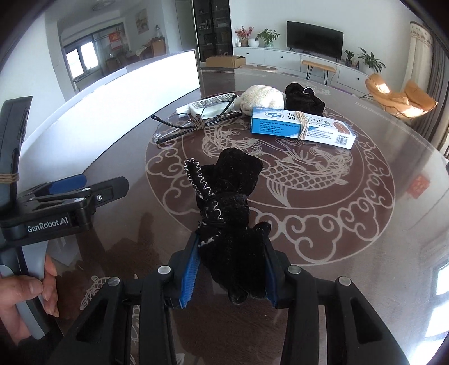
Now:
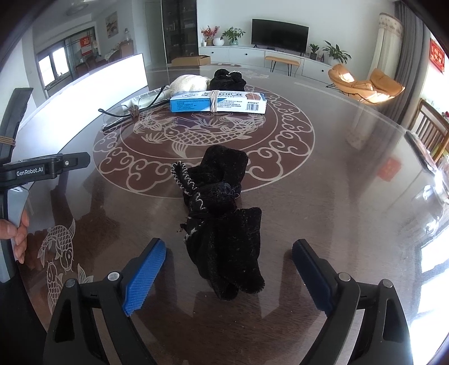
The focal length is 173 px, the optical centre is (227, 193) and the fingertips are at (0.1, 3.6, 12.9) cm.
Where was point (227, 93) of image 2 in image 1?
[315, 119]
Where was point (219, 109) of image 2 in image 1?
[308, 138]
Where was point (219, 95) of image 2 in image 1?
[308, 121]
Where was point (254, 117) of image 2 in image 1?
[342, 153]
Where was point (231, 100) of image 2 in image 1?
[322, 131]
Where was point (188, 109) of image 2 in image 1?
[272, 132]
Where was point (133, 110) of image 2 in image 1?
[196, 120]
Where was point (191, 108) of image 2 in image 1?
[277, 132]
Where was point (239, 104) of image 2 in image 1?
[330, 136]
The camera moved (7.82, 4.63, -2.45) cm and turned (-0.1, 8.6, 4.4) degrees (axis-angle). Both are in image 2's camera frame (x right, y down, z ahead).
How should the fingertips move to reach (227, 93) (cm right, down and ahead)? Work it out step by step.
Match in image 1: (315, 119)
Lens distortion: too large to triangulate
Depth by eye ≈ 23.4 cm
Right of the camera ≈ 0.0 cm
Down from the camera ≈ -15.2 cm
From the fingertips = (right, down, depth) − fingertips = (0.0, -15.2, 23.4) − (0.1, 3.6, 12.9) = (-0.1, -18.8, 10.5) cm
Between the fingers? no
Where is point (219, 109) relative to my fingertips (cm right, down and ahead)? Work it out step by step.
Match in image 1: (308, 138)
Lens distortion: too large to triangulate
Depth by eye ≈ 23.3 cm
Right of the camera ≈ -1.1 cm
Down from the camera ≈ -12.2 cm
From the fingertips = (right, down, depth) − fingertips = (-1.1, -12.2, 23.3) − (0.1, 3.6, 12.9) = (-1.2, -15.8, 10.4) cm
Between the fingers? no
